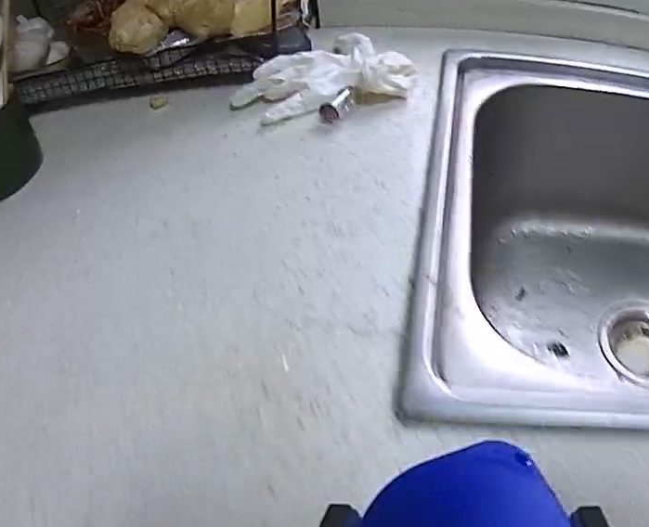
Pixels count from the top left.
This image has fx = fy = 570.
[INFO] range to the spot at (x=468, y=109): 46.9 cm
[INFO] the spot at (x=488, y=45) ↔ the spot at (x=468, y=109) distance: 13.5 cm
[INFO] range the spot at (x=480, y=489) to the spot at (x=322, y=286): 25.6 cm
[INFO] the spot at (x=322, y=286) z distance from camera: 35.0 cm
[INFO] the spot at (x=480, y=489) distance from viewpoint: 9.7 cm
